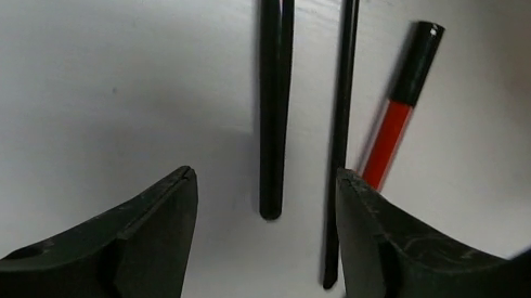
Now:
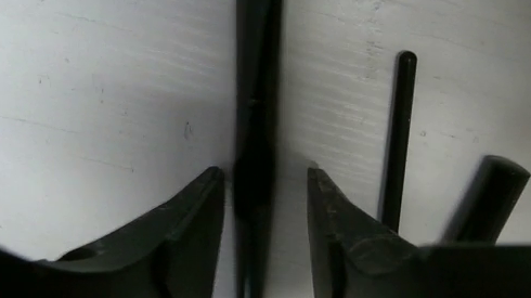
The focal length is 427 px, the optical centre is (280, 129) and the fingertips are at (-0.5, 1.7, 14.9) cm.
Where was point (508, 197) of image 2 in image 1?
[428, 54]
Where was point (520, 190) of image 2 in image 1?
[437, 45]
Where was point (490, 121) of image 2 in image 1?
out of view
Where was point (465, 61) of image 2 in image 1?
out of view
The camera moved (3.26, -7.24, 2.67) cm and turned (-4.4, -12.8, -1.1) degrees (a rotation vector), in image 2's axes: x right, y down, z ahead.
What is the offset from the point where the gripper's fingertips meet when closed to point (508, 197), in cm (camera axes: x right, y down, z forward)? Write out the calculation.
Match in image 1: (428, 54)
Lens distortion: small
Without the rotation = (428, 54) rotated by (4.4, 12.8, 1.1) degrees = (552, 13)
Shift in y = 13 - 197 = -184 px
Pixels from centre = 13 - 129 = -116 px
Depth = (focal length * move down - pixels from centre * move ahead) / shift = (427 * (-7.24) - (-116) * 2.67) / (-184) = (-3091.48 - (-309.72)) / (-184) = -2781.76 / (-184) = 15.1 cm
Right of the camera = (x - centre x) * depth / focal length = (508 - 280) * 15.1 / 427 = 8.1 cm
Down from the camera = (y - centre y) * depth / focal length = (197 - 129) * 15.1 / 427 = 2.4 cm
From the fingertips = (right, down, depth) - fingertips = (8.1, 2.4, 15.1) - (-0.5, 1.7, 14.9) = (8.6, 0.7, 0.2) cm
Between the fingers? no
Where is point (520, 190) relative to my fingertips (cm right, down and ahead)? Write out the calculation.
Match in image 1: (437, 45)
Lens distortion: small
Without the rotation = (437, 45) rotated by (4.4, 12.8, 1.1) degrees = (564, 2)
Shift in y = 2 - 190 = -188 px
Pixels from centre = 2 - 129 = -127 px
Depth = (focal length * move down - pixels from centre * move ahead) / shift = (427 * (-7.24) - (-127) * 2.67) / (-188) = (-3091.48 - (-339.09)) / (-188) = -2752.39 / (-188) = 14.6 cm
Right of the camera = (x - centre x) * depth / focal length = (520 - 280) * 14.6 / 427 = 8.2 cm
Down from the camera = (y - centre y) * depth / focal length = (190 - 129) * 14.6 / 427 = 2.1 cm
From the fingertips = (right, down, depth) - fingertips = (8.2, 2.1, 14.6) - (-0.5, 1.7, 14.9) = (8.7, 0.4, -0.3) cm
Between the fingers? no
